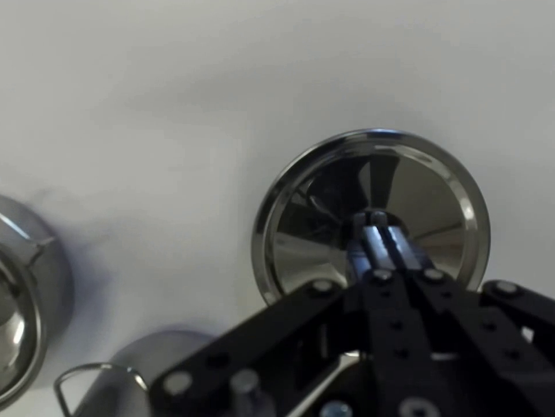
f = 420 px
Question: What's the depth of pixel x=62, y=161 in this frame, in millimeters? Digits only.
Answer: 196

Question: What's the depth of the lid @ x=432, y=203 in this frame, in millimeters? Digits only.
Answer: 176

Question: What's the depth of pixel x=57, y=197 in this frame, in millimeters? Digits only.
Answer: 201

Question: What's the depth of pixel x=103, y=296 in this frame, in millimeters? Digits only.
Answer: 212

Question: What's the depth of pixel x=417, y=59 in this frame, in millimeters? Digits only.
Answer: 175

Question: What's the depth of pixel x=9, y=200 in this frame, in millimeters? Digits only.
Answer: 199

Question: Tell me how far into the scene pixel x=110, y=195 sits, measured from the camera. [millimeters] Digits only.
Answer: 199

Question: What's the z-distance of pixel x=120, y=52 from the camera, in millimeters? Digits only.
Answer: 183

